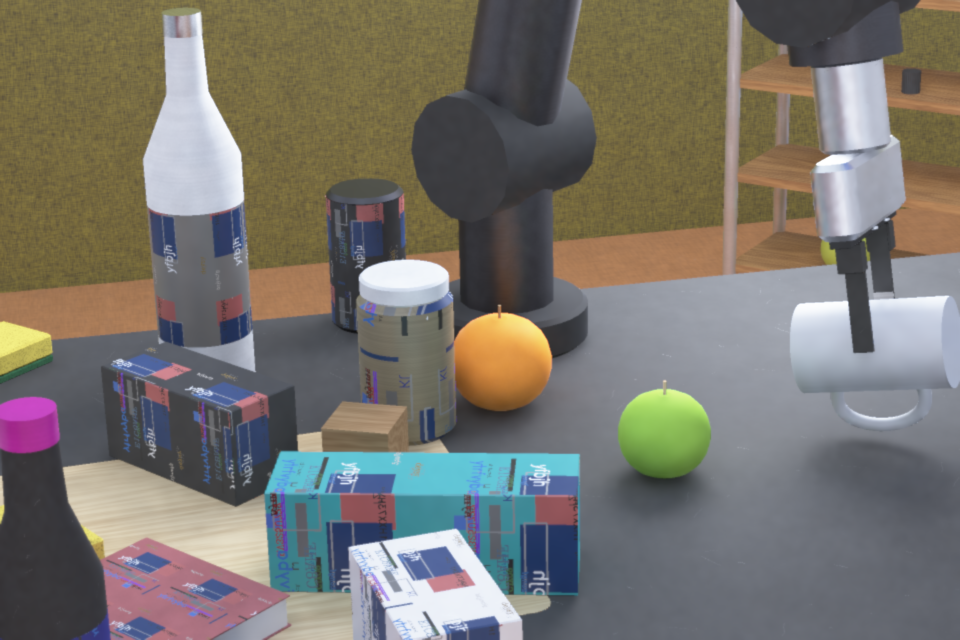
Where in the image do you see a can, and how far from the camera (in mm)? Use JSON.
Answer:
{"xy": [361, 238], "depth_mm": 1682}

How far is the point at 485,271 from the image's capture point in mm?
1647

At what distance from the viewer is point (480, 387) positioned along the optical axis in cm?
152.3

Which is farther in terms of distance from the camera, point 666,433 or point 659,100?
point 659,100

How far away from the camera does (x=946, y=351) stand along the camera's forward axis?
1418mm

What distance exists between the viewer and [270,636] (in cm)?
123.5

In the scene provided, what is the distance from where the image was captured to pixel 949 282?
5.926ft

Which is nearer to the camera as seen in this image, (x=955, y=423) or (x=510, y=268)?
(x=955, y=423)

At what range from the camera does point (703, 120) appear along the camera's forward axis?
4.138 meters

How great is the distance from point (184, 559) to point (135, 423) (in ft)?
0.644

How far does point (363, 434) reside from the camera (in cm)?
140.5

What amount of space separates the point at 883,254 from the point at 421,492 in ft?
1.409

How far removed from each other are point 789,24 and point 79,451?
60.9cm

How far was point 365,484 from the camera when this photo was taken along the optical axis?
1.273 meters

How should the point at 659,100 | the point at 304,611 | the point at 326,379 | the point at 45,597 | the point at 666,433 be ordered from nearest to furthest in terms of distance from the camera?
the point at 45,597
the point at 304,611
the point at 666,433
the point at 326,379
the point at 659,100

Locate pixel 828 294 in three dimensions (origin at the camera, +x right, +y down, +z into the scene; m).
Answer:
(0.311, -0.023, 1.784)

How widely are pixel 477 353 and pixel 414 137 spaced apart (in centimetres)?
21.4

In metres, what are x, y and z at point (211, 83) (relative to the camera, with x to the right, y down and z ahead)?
(-0.521, -0.459, 3.885)
